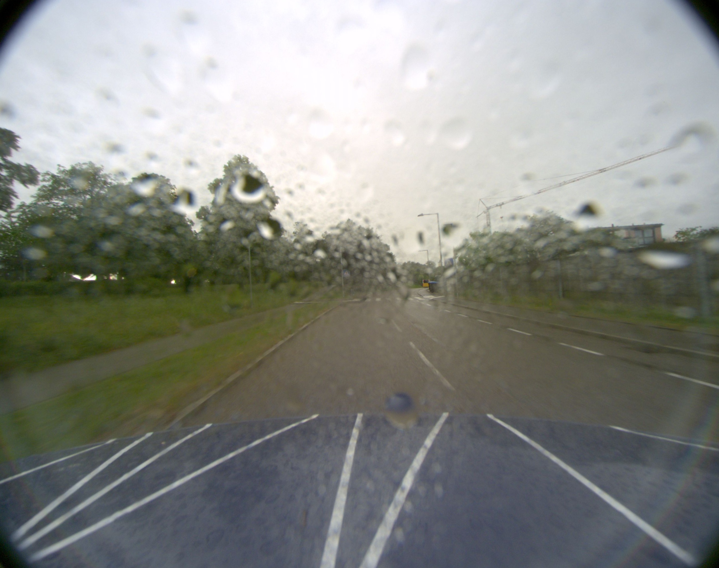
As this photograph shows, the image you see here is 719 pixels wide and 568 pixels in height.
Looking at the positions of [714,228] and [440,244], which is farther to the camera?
[714,228]

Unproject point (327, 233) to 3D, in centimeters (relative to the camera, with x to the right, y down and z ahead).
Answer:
(-545, -871, 4143)

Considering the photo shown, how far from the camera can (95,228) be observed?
17022 mm

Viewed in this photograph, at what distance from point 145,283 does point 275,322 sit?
21560 millimetres

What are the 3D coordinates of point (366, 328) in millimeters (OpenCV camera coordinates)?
(215, 1597, 9698)

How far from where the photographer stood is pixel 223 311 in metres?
13.1

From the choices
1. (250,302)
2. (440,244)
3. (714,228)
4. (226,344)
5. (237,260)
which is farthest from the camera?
(714,228)

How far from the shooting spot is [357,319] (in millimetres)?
12313

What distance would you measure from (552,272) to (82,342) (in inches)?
710

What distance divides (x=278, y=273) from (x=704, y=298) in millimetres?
46418

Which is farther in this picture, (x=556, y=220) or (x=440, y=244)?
(x=440, y=244)

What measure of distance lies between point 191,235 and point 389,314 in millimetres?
40507

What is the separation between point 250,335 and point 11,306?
58.9ft

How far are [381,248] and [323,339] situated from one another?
36.5m

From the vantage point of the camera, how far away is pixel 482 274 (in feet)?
65.3

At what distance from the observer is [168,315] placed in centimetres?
1066

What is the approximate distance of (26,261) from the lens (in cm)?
3256

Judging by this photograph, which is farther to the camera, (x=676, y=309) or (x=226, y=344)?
(x=676, y=309)

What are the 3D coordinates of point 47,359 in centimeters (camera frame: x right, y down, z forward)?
(-690, 159, 557)

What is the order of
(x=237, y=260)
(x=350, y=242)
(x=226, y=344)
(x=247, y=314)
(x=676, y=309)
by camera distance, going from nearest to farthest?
(x=226, y=344) < (x=676, y=309) < (x=247, y=314) < (x=237, y=260) < (x=350, y=242)

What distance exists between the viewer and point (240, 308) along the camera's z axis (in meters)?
14.9

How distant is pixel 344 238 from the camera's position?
4020 centimetres

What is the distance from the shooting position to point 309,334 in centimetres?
871
